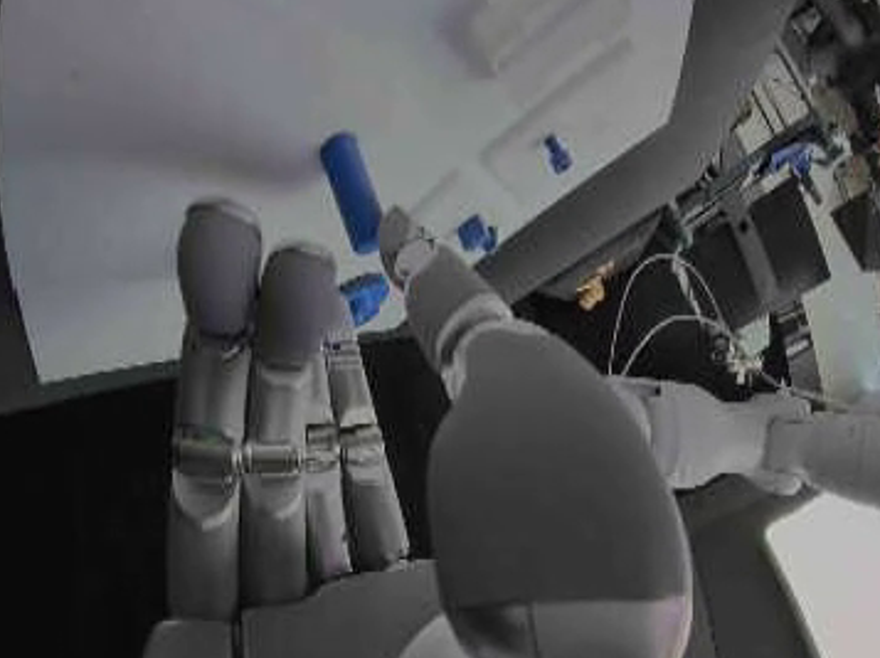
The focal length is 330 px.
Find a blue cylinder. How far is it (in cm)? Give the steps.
Position in the image: (351, 183)
Edge pixels: (334, 137), (374, 249)
Size in the image = sqrt((374 - 334)^2 + (249 - 137)^2) = 119 px
True size ≈ 4.3 cm
Depth = focal length * true size / size in the image = 330 * 4.3 / 119 = 11.9 cm
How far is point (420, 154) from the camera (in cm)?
16.5
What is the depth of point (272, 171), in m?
0.128
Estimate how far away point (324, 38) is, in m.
0.087
